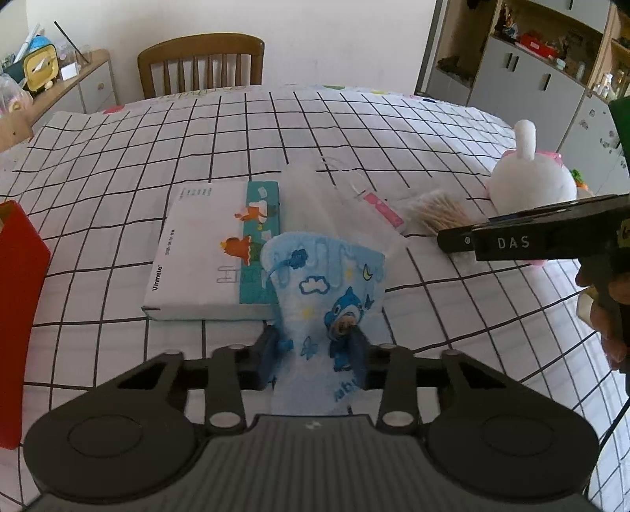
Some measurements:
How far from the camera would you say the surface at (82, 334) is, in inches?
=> 6.0 in
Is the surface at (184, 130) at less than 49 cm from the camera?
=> yep
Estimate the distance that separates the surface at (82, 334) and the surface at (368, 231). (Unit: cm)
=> 22.6 cm
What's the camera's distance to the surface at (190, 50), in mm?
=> 741 mm
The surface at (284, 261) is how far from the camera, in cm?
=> 13.9 cm
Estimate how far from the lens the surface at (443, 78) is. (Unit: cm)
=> 227.4 cm
